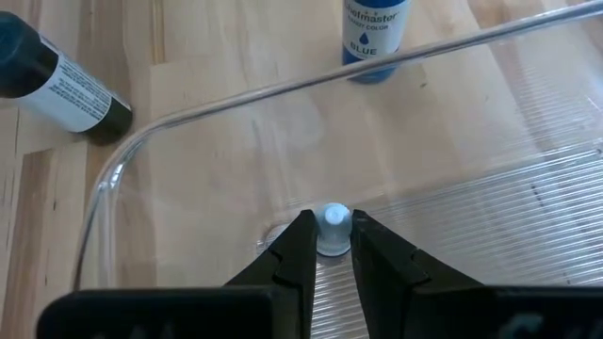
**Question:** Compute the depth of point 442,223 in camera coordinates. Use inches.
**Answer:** 6.3

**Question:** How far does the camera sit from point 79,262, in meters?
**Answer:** 0.174

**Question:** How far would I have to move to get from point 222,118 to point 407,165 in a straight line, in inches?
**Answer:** 4.6

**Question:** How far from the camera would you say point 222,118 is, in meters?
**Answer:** 0.194

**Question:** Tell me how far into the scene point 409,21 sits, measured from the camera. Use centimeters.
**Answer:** 20.4

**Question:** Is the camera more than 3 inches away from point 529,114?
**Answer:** Yes.

